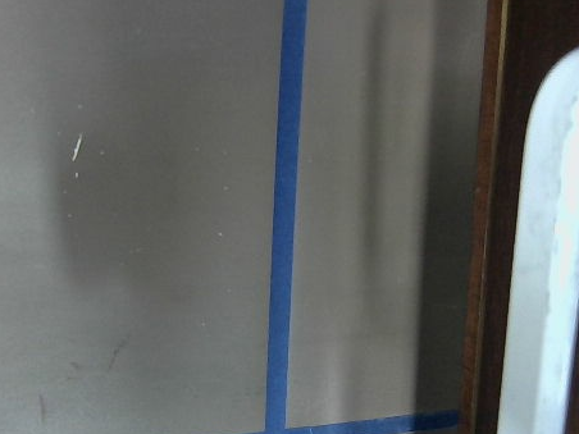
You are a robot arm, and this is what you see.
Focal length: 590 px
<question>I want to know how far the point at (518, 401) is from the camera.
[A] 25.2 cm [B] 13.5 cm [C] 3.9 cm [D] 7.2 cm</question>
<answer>[B]</answer>
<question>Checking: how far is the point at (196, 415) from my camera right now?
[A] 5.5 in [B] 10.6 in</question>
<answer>[B]</answer>
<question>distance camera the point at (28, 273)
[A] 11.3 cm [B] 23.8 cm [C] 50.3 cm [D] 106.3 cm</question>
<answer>[B]</answer>
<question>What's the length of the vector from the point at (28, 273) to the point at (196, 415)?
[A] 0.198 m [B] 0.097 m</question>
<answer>[B]</answer>
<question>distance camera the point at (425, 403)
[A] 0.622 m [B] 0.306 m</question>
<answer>[B]</answer>
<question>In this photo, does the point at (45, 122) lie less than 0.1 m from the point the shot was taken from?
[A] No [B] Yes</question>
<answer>[A]</answer>
